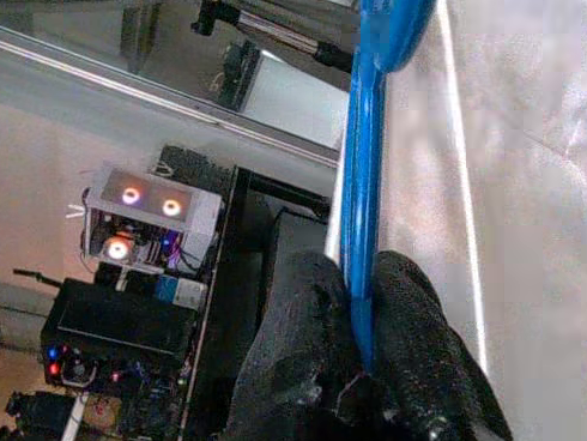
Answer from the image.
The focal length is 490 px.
### How far is point (358, 300) from where the picture was taken (millimeters)?
75

### From the camera's viewpoint, is point (401, 267) closer in than point (265, 31)? Return a boolean.
true

### How far away from the viewer does point (401, 386) sit (millimeters)?
61

### Depth reading at point (363, 264) (millimeters)?
76

### Find the real distance, not the image one, between point (265, 31) and point (358, 300). (in millimeters)
867

### How far away does point (397, 332) sit from the point where this was shot (millimeters)?
67

### How far off is point (363, 264) from point (401, 267) (millimeters)?
11

### i need the depth for point (411, 315)
(in millimeters)
69

